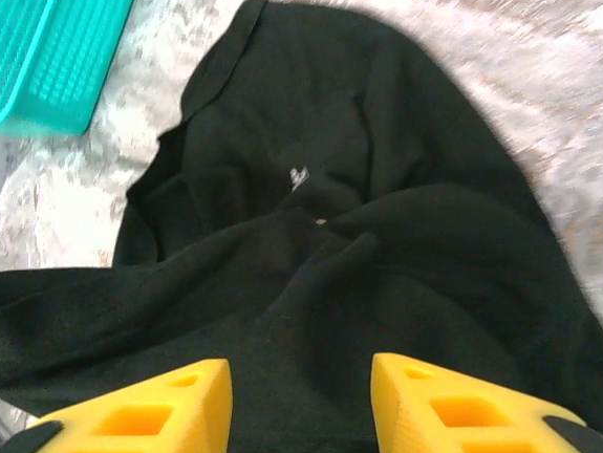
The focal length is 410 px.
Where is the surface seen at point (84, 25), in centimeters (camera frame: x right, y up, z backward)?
(-27.3, 25.3, -50.3)

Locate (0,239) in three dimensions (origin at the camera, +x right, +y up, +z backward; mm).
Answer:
(-440, -19, -588)

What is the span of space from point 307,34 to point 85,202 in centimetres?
33.6

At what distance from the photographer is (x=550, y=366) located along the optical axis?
206mm

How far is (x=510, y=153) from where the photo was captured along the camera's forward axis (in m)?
0.260

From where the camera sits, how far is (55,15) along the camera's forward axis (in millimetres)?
463

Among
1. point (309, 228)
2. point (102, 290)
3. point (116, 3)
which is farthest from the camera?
point (116, 3)

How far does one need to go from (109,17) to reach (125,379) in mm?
528

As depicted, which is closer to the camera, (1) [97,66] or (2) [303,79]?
(2) [303,79]

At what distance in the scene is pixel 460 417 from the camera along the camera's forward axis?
7.3 centimetres

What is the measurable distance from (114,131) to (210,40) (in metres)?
0.168

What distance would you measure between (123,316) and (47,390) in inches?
1.75

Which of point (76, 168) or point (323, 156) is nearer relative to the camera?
point (323, 156)

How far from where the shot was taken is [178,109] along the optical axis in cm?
45.5

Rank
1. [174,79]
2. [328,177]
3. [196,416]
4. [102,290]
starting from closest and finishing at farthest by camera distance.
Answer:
[196,416]
[102,290]
[328,177]
[174,79]

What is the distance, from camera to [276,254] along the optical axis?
21.2 cm

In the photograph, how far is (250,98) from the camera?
38.2 cm

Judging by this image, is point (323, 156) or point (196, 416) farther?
point (323, 156)

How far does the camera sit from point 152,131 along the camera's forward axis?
46.9cm

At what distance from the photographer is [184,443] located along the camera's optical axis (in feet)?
0.201

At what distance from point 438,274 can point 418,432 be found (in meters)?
0.168

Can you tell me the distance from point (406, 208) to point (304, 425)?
4.80 inches

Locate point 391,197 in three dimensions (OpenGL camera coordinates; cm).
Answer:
(5.1, 1.6, -23.2)
